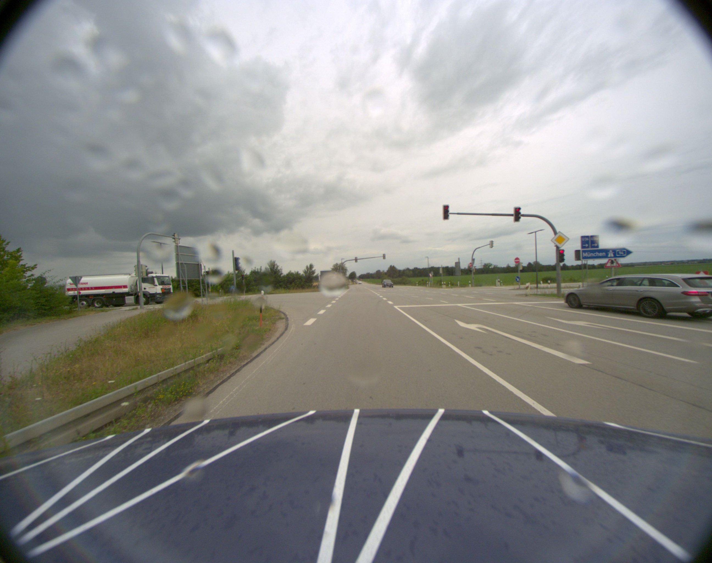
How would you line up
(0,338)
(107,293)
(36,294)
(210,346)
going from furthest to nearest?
1. (107,293)
2. (36,294)
3. (0,338)
4. (210,346)

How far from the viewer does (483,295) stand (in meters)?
21.5

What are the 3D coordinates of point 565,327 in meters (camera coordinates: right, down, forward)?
(6.50, 1.34, 7.81)

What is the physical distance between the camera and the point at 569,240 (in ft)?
56.0

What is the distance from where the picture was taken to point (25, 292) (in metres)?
14.0

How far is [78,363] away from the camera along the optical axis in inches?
212

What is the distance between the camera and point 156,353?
5.81m

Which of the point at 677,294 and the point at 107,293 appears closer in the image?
the point at 677,294

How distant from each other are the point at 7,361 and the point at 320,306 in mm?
11831

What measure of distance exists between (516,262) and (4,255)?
43910 millimetres

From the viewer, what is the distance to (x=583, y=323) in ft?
27.4

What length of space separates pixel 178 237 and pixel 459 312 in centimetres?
2529

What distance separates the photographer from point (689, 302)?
7.45 m

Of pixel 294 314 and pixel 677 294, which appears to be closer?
pixel 677 294

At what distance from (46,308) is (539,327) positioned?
24.5 metres

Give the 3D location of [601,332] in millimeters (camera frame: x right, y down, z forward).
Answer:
(6880, 1355, 7058)

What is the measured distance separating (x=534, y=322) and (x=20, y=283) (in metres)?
24.9

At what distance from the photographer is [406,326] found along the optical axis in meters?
8.65

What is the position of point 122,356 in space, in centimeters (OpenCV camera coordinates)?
(-543, 167, 578)

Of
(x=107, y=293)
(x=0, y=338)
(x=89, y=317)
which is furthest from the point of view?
(x=107, y=293)

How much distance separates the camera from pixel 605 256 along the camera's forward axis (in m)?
17.1

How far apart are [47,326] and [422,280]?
62.3 metres

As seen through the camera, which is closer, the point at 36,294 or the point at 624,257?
the point at 36,294
